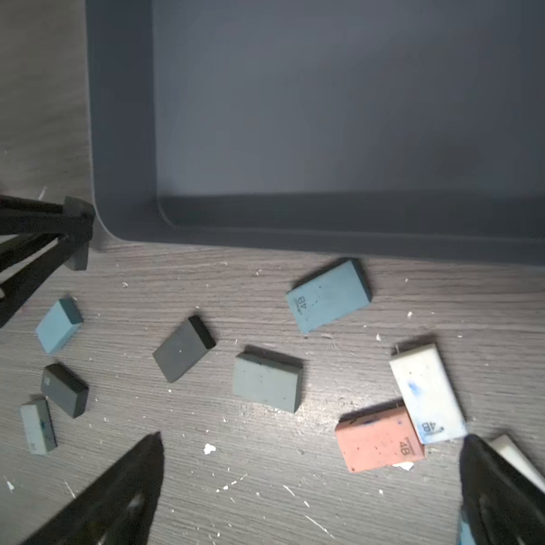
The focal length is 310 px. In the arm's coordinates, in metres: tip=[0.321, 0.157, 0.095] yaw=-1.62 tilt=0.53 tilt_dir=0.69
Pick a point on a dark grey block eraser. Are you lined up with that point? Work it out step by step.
Dark grey block eraser: pixel (66, 390)
Going straight down, the gripper lands at: (374, 357)
Offset right in the picture ≈ -0.259 m
Offset up in the picture ≈ -0.058 m
Picture right, in the arm's axes = (cos(yaw), sin(yaw)) = (cos(-1.62), sin(-1.62)) = (-0.049, -0.999)
Picture up, in the arm's axes = (-sin(yaw), cos(yaw)) = (0.999, -0.049)
Move = offset right × picture right + offset up × picture up = -0.259 × (-0.049, -0.999) + (-0.058) × (0.999, -0.049) = (-0.045, 0.262) m
New position = tip + move = (0.321, 0.157) + (-0.045, 0.262) = (0.276, 0.419) m
Distance to move = √((-0.045)² + 0.262²) = 0.266 m
Lined up (within 0.02 m)? 0.266 ≥ 0.02, so no
